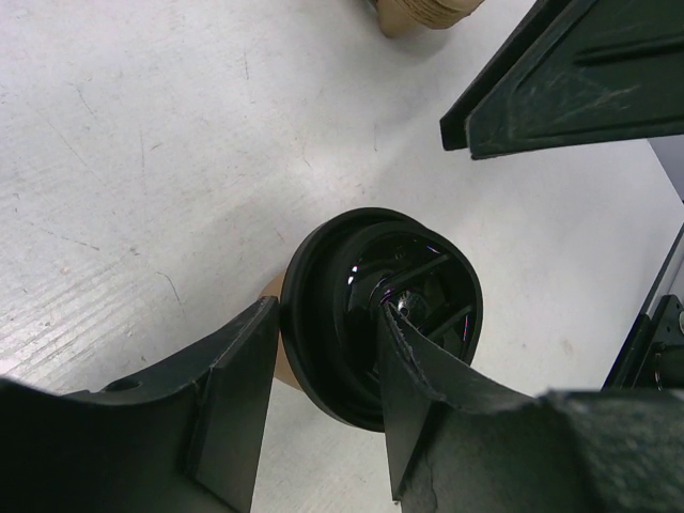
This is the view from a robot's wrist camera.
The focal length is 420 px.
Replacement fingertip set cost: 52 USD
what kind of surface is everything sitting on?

A scratched, whitish tabletop

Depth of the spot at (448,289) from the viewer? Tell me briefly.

Roughly 174 millimeters.

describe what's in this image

Dark gripper fingers are around the black plastic lid of a brown cup lying on a scuffed light surface, with another dark jaw-like part at the upper right and part of a brown object at the top edge.

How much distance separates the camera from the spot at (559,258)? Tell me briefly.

It's about 384 millimeters away.

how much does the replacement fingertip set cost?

The replacement fingertip set costs 52 USD.

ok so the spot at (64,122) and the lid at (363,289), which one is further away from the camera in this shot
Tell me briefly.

The spot at (64,122) is further.

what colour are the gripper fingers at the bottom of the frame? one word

Black

